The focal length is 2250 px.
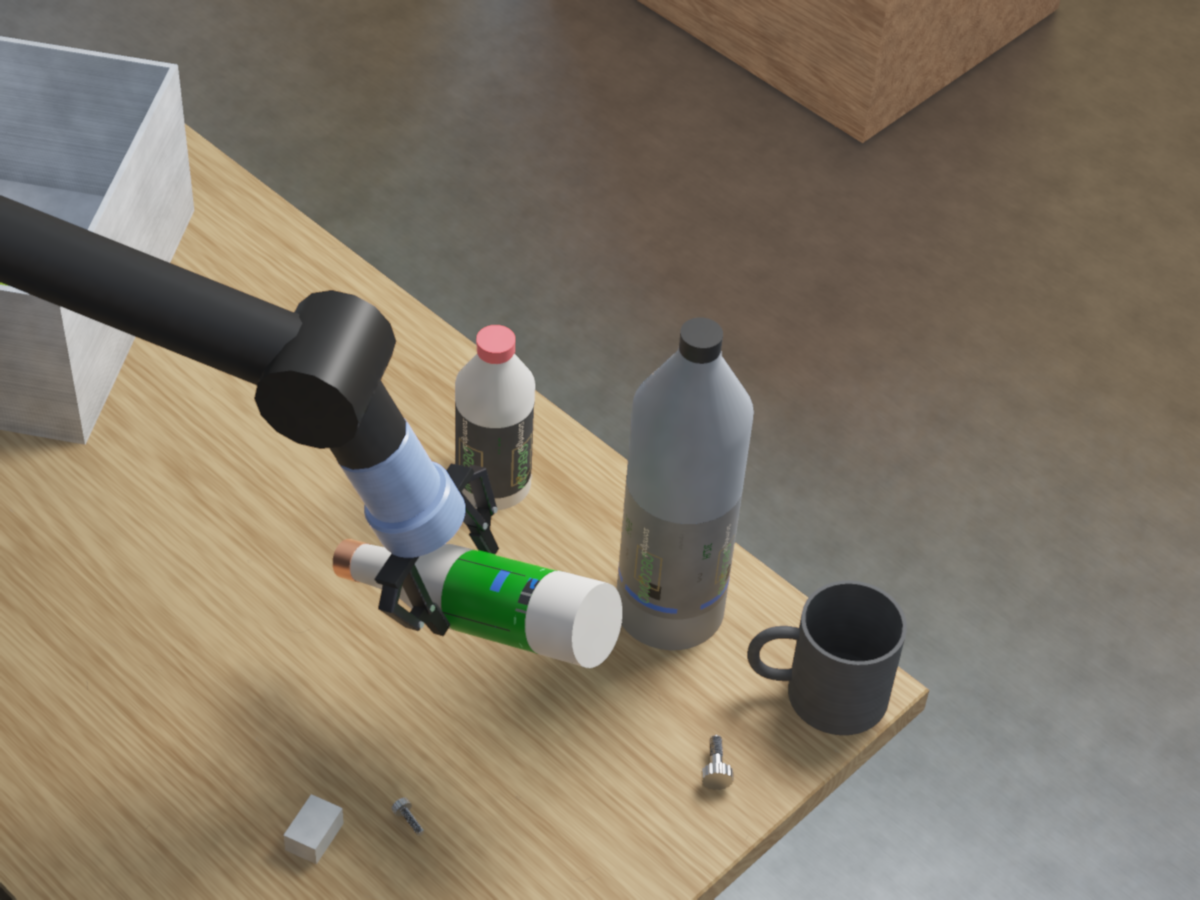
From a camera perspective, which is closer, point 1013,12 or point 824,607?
point 824,607

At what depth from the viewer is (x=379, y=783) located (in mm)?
1681

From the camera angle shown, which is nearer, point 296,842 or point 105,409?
point 296,842

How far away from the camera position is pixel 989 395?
9.729 feet

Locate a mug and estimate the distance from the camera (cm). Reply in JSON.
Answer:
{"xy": [845, 635], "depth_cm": 176.1}

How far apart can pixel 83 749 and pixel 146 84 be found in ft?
2.029

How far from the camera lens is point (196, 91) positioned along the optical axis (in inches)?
129.91

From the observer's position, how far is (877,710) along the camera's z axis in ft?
5.645

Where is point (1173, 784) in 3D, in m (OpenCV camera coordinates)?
(0.654, 0.381, 2.569)

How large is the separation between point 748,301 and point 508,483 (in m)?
1.271

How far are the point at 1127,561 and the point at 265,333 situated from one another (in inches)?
63.83

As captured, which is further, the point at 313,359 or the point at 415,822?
the point at 415,822

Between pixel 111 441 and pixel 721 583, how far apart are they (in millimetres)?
539

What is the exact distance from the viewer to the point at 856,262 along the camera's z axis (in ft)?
10.249

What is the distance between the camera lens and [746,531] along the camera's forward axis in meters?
2.789

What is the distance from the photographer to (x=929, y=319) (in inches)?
120.29

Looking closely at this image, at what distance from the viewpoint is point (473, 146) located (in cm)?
324.8

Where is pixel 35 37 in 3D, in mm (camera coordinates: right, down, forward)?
(-843, -616, 3365)
